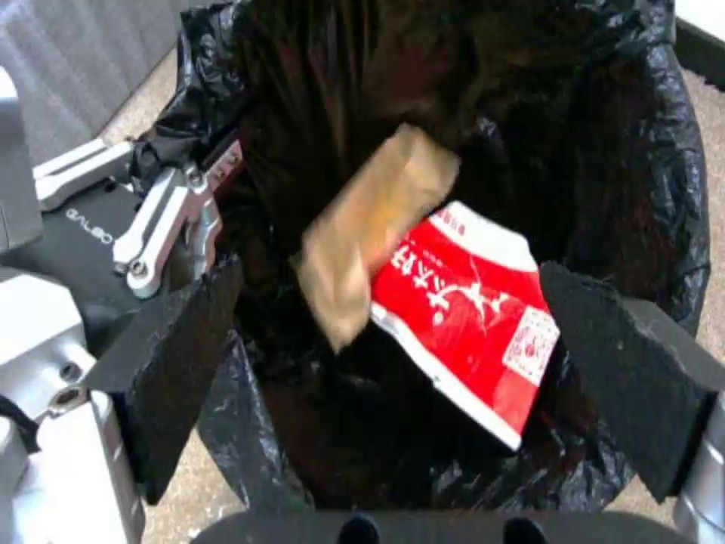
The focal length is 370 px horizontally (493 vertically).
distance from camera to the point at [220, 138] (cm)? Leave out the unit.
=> 21.2
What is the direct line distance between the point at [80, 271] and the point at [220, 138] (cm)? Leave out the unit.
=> 9.3
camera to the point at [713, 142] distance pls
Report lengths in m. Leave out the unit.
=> 0.565
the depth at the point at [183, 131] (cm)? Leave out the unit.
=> 19.7
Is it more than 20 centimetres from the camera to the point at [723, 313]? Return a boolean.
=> true
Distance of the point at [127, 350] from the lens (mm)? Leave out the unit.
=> 81
